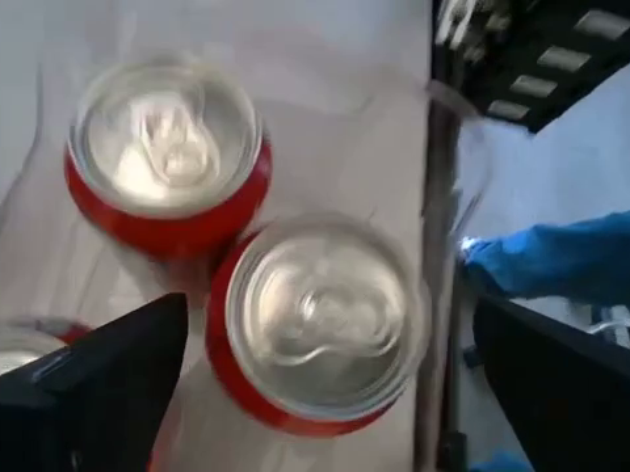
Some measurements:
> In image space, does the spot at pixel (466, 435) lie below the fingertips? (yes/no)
Yes.
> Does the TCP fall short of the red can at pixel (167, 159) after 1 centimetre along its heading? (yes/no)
Yes.
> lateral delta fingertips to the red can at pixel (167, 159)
Lining my fingers up with the red can at pixel (167, 159) takes a sideways move of 4.1 centimetres to the left.
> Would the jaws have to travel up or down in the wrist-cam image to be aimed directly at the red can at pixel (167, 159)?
For pointing at the red can at pixel (167, 159), the required shift in the wrist image is up.
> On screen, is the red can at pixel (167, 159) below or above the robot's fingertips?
The red can at pixel (167, 159) appears above the robot's fingertips in the image.
